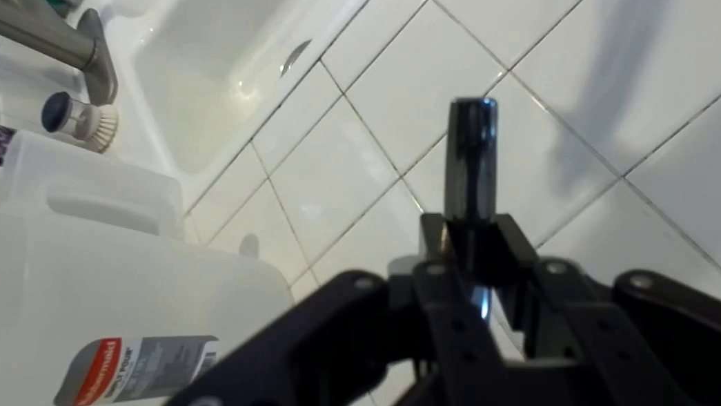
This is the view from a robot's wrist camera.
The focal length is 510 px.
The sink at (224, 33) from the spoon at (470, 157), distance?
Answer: 71.8 centimeters.
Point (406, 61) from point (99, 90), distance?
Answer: 56.7 centimeters.
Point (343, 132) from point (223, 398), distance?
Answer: 36.7 centimeters.
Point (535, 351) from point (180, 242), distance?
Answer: 31.7 centimeters.
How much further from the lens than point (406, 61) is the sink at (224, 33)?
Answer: 37.2 centimeters.
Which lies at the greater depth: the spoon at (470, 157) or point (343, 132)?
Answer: Point (343, 132).
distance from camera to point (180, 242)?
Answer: 38.8 centimeters.
